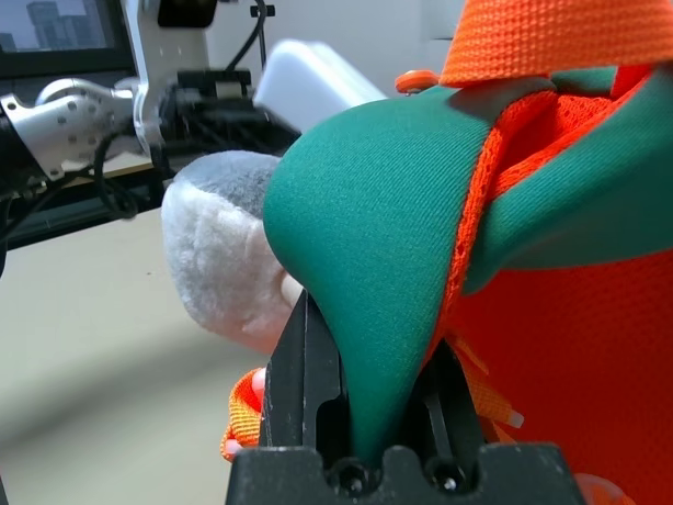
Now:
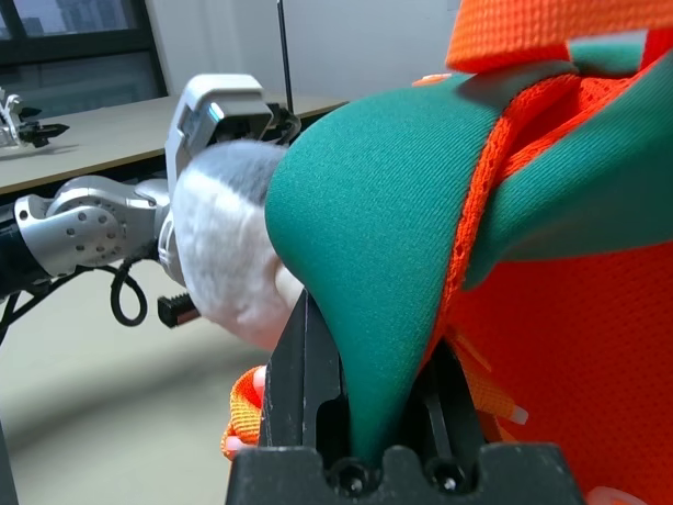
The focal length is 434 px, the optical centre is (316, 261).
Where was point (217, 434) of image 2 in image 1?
[206, 431]
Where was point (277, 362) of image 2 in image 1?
on the gripper
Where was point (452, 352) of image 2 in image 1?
on the gripper
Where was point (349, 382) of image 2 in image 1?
on the gripper
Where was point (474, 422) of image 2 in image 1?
on the gripper
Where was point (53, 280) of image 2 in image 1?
moved
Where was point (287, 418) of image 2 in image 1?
on the gripper
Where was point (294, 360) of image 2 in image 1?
on the gripper
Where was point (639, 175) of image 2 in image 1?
on the gripper
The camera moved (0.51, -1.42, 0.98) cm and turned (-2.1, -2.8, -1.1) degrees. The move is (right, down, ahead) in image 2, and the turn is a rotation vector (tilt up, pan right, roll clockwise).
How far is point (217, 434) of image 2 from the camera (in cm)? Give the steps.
Same point in image 1: (206, 431)
Lens distortion: small
Corrected for the turn = (206, 431) rotated by (2.1, 2.8, 1.1) degrees = (227, 409)
Shift in y = 409 - 434 = -25 px
Pixels from centre = 409 - 261 = 148 px
Depth = (focal length * move down - pixels from centre * move ahead) / shift = (434 * (-1.42) - 148 * 0.98) / (-25) = (-616.28 - 145.04) / (-25) = -761.32 / (-25) = 30.5 cm
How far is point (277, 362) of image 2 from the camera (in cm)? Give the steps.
Same point in image 1: it moves with the camera, so can't triangulate
Depth: about 8.7 cm
